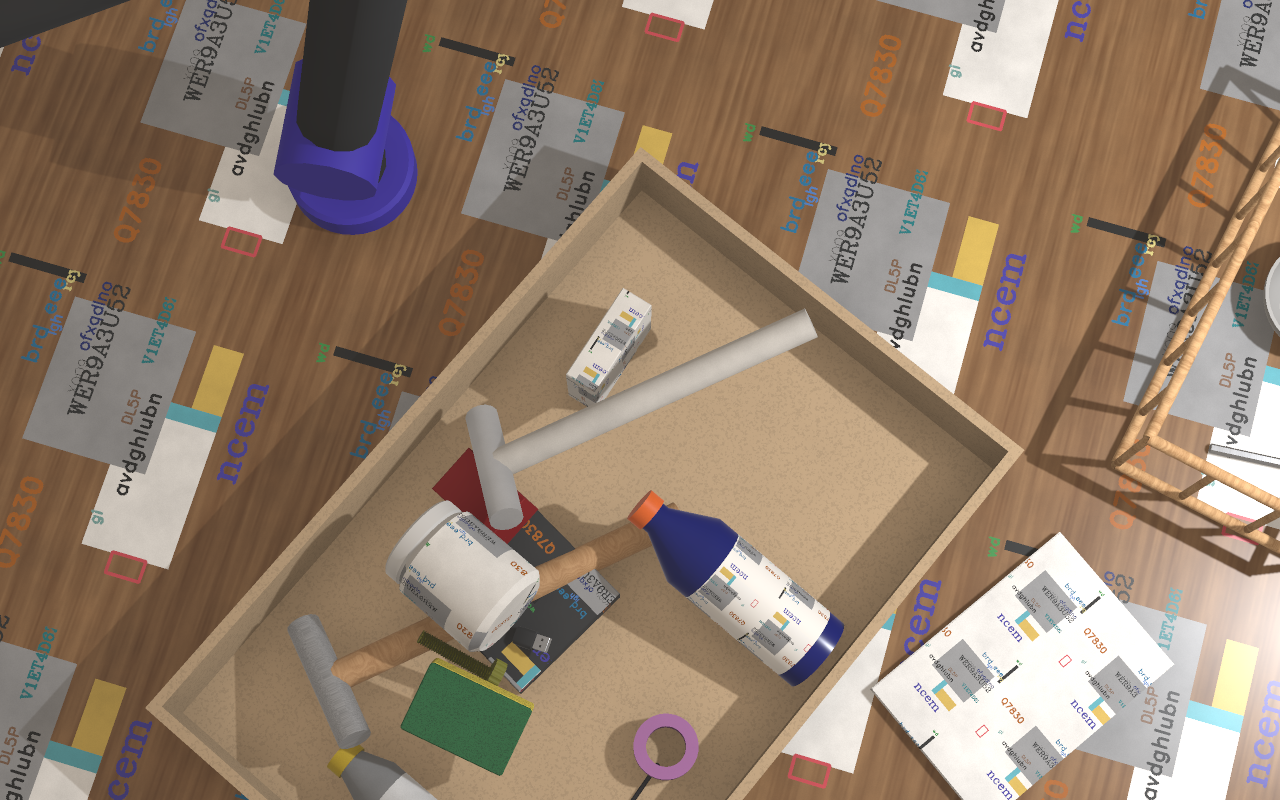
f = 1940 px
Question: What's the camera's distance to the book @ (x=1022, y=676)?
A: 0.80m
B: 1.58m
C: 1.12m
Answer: B

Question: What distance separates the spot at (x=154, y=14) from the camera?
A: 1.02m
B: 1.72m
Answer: B

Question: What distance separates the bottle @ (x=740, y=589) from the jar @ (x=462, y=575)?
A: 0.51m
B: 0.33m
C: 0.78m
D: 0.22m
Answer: D

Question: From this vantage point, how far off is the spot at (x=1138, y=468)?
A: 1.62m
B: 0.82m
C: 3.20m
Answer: A

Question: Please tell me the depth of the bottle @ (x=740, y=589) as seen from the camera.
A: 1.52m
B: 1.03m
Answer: A

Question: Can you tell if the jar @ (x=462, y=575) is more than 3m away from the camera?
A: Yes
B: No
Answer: B

